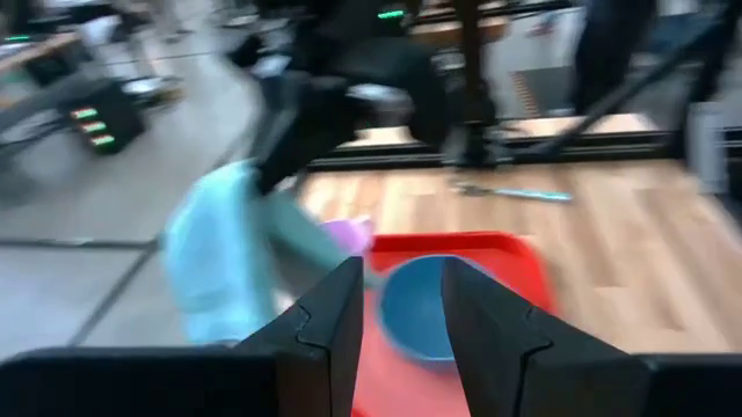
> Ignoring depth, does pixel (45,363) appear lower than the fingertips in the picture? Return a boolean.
True
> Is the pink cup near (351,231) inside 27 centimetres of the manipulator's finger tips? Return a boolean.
False
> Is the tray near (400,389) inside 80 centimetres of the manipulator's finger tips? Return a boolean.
True
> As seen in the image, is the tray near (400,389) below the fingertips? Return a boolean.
True
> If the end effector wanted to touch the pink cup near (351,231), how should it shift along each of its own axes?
4.3 centimetres left, then 15.7 centimetres down, then 40.6 centimetres forward
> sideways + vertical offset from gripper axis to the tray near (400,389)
2.1 centimetres right, then 28.9 centimetres down
